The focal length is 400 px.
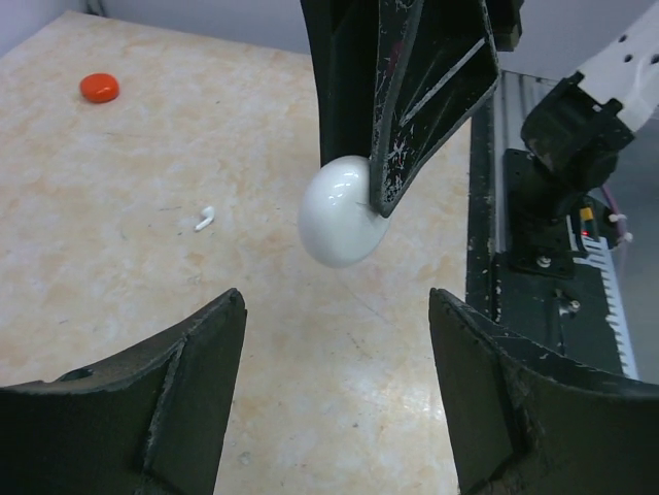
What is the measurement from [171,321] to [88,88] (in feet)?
1.232

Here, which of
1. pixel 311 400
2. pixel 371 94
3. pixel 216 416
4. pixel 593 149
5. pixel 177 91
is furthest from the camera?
pixel 177 91

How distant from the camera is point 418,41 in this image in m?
0.146

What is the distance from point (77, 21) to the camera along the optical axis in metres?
0.672

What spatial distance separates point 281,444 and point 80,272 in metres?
0.255

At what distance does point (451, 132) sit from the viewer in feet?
0.564

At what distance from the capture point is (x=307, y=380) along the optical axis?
0.345 metres

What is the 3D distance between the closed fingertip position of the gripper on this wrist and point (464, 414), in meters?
0.060

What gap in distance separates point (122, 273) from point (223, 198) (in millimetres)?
135

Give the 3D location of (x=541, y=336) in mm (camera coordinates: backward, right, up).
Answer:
(-382, 197, -85)

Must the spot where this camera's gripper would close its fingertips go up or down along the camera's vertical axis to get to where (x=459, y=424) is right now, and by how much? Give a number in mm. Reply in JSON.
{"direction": "down", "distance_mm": 29}

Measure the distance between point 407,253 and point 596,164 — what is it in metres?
0.194

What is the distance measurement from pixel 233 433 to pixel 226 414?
21.8cm

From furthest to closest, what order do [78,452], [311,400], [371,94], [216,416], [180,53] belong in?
[180,53]
[311,400]
[371,94]
[216,416]
[78,452]

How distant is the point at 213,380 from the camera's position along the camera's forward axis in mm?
112

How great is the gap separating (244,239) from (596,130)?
346 millimetres

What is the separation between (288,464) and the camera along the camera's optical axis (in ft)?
1.001

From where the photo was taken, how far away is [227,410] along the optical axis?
0.126 metres

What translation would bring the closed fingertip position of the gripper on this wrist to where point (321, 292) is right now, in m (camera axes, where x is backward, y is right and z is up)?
(-0.248, -0.014, -0.024)

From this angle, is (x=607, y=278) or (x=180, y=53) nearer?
(x=607, y=278)

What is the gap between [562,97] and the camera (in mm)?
372

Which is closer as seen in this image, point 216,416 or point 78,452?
point 78,452

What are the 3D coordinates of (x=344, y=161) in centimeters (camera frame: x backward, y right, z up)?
(-16.1, 0.4, 3.5)

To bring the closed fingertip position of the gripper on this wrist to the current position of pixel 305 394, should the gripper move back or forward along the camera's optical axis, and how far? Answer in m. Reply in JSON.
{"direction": "forward", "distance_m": 0.188}

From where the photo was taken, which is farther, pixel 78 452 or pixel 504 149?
pixel 504 149

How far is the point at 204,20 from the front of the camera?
2.318 feet

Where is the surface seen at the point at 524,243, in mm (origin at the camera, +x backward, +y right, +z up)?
(-440, 209, 5)
